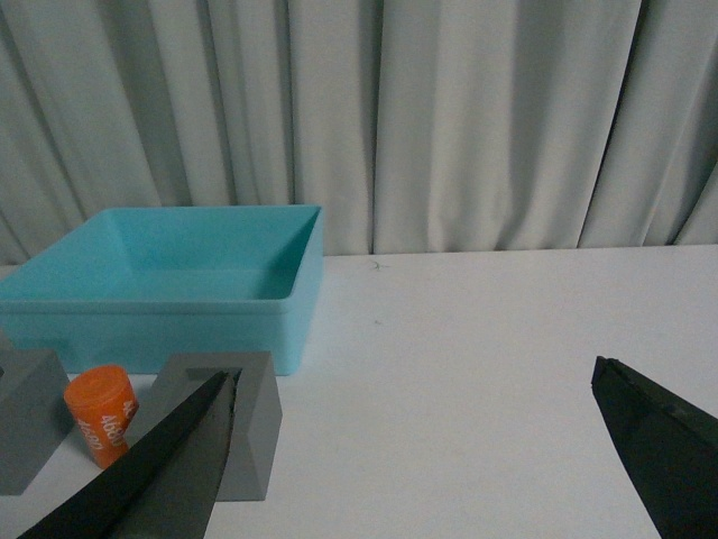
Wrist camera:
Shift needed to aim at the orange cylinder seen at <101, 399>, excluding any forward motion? left: 211 millimeters, down: 188 millimeters
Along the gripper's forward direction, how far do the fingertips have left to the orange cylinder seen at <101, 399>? 175 millimeters
